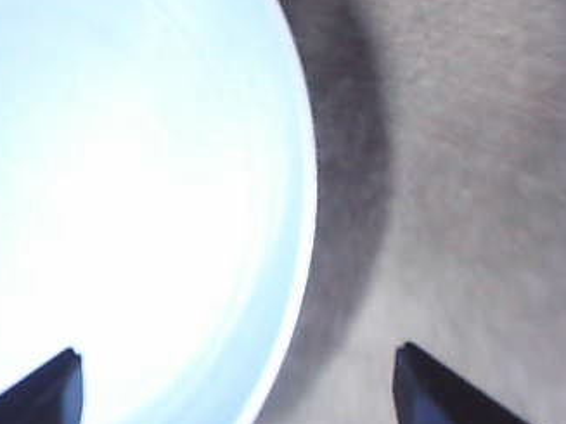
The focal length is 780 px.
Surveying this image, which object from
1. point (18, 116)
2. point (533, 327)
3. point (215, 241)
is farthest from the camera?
point (18, 116)

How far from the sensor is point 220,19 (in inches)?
8.37

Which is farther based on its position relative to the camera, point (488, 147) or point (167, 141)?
point (167, 141)

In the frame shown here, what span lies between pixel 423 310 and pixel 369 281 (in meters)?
0.01

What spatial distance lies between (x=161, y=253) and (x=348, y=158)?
0.06 metres

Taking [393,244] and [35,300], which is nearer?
[393,244]

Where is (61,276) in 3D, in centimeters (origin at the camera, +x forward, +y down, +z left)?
(22.3, 1.9, 6.4)

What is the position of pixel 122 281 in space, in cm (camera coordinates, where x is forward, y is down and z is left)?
(21.7, 1.9, 4.5)

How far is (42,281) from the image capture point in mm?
225

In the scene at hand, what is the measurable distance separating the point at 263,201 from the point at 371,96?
0.04m

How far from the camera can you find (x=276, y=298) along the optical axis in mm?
187

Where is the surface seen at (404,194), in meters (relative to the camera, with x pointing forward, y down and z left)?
(0.197, -0.004, -0.030)

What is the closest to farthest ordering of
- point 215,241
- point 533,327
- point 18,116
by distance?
point 533,327, point 215,241, point 18,116

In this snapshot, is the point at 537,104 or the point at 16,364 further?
the point at 16,364

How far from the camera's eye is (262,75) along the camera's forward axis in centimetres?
20.6

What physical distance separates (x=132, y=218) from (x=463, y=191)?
0.09 meters

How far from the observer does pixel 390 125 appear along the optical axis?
0.650ft

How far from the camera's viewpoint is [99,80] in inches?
8.74

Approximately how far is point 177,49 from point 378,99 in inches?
2.31

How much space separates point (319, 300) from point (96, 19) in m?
0.10

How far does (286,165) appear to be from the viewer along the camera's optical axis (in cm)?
19.7

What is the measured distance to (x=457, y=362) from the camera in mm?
191

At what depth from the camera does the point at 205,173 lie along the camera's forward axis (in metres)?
0.21
